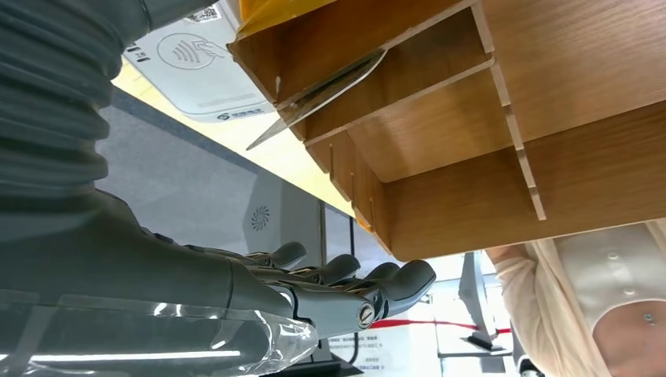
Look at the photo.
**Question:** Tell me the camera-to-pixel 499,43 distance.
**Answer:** 179 mm

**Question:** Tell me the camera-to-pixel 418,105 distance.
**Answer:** 218 mm

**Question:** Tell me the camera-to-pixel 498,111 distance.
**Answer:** 210 mm

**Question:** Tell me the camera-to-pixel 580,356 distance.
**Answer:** 611 mm

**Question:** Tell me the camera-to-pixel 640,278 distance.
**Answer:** 580 mm

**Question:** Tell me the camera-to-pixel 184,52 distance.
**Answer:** 208 mm

